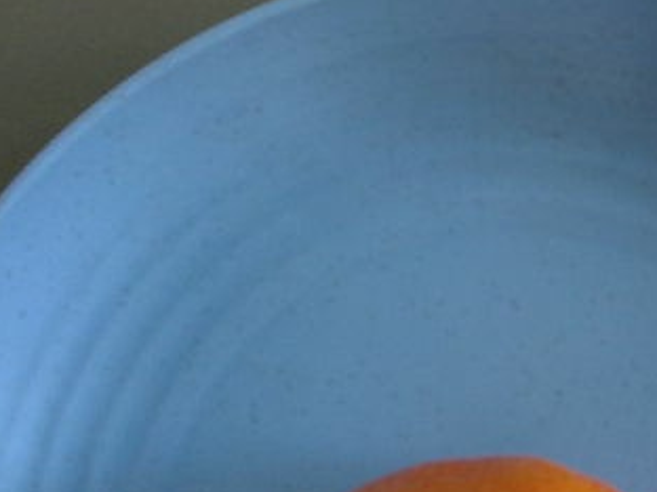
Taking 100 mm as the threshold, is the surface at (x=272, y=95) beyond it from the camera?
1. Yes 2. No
1. Yes
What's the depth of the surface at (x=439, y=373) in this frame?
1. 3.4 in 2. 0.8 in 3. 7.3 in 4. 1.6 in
3. 7.3 in
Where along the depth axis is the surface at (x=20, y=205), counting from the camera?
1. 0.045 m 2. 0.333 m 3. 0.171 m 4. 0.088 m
3. 0.171 m
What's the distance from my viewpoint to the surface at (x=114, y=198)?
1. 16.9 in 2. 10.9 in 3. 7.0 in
3. 7.0 in
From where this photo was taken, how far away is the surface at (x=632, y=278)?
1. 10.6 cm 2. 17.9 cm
2. 17.9 cm
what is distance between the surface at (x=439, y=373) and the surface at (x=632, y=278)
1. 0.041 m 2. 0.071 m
1. 0.041 m
